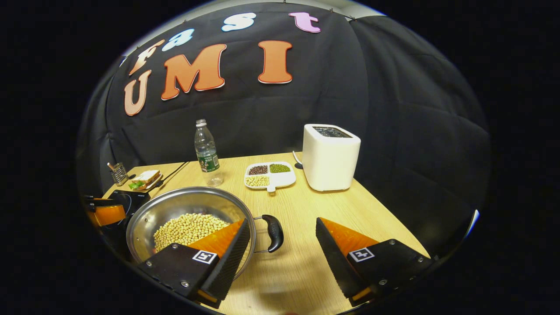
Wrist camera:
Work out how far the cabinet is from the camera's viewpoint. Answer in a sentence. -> This photo doesn't show any cabinet.
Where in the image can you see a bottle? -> (206, 153)
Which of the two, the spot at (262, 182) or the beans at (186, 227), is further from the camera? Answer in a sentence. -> It would be the spot at (262, 182).
